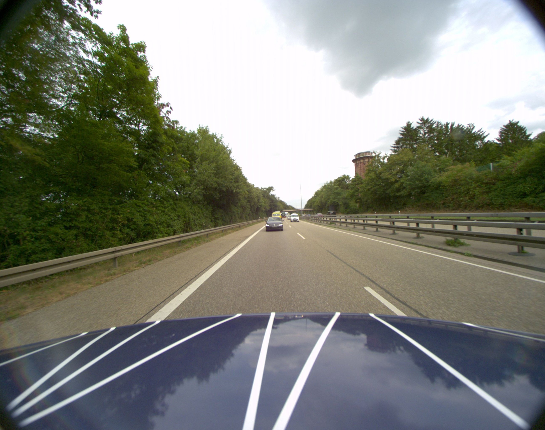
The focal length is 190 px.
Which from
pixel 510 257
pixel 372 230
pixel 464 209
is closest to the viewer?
pixel 510 257

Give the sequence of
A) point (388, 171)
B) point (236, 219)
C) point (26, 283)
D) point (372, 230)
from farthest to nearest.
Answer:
point (388, 171)
point (236, 219)
point (372, 230)
point (26, 283)

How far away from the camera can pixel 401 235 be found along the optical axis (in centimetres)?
1120

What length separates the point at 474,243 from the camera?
21.5 feet

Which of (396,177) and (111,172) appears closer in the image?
(111,172)

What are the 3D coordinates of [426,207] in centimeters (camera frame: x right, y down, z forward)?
(2547, -165, 3183)

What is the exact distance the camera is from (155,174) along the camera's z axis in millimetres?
15020

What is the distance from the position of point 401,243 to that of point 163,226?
13970 millimetres

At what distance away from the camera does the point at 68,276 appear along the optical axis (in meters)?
4.54

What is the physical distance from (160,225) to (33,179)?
671 centimetres

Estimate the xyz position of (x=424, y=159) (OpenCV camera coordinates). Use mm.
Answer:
(27454, -10533, 34903)

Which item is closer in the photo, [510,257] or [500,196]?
[510,257]

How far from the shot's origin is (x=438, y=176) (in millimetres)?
28585

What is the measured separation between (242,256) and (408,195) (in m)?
39.4

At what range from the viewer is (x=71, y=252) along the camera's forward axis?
7575 millimetres

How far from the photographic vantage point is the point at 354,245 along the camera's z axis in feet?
31.0

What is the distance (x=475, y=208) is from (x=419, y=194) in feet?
32.9

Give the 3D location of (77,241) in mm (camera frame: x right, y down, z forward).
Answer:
(-8236, 1005, 8040)

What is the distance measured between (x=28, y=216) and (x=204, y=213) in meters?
13.7

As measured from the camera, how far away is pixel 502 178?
20.8 metres

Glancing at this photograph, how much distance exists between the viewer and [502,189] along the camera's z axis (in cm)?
2026

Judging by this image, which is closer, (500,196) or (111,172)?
(111,172)

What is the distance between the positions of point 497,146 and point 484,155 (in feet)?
31.1
